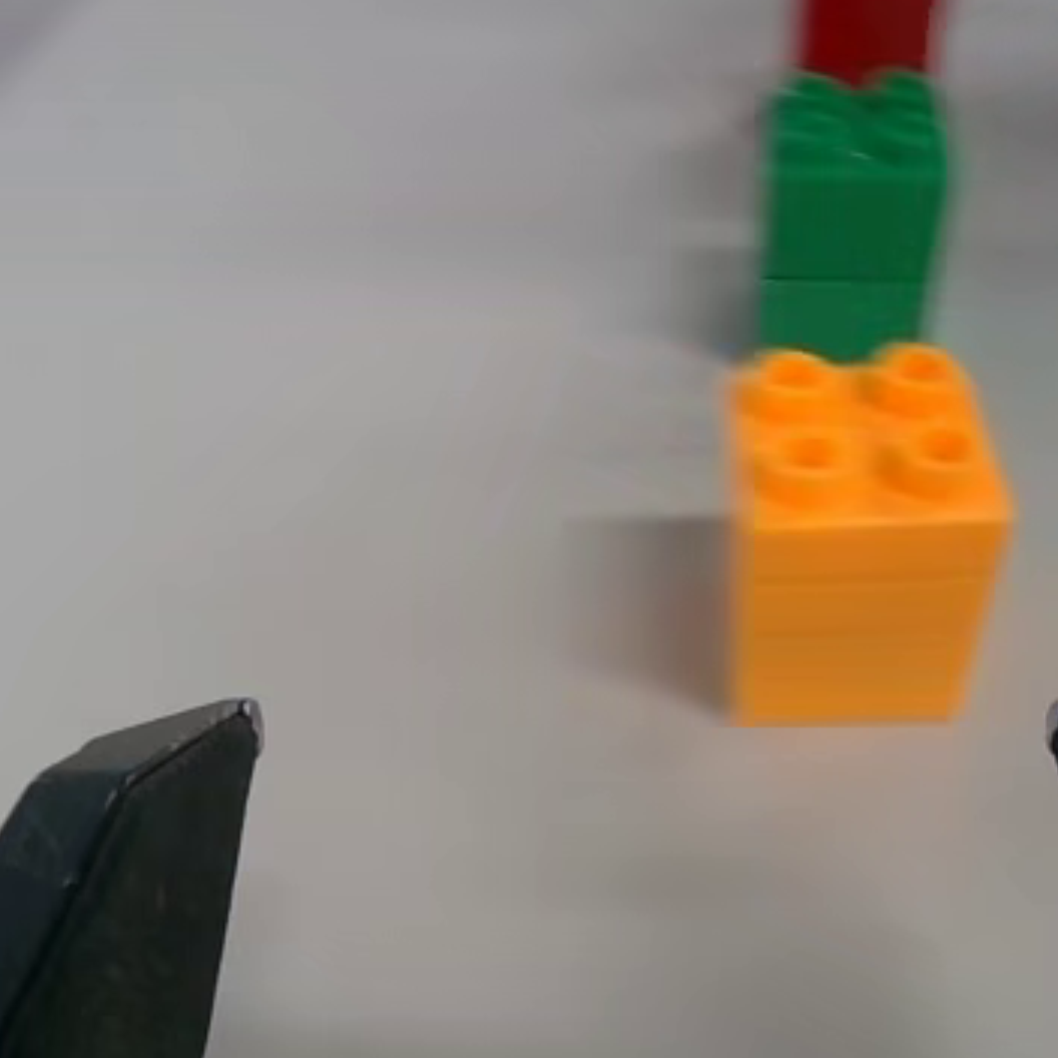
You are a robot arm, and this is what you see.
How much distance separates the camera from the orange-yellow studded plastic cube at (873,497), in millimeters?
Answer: ~138 millimeters
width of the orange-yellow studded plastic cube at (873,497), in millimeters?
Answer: ~31 millimeters
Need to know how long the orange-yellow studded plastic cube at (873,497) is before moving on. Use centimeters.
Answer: ~4.6 centimeters
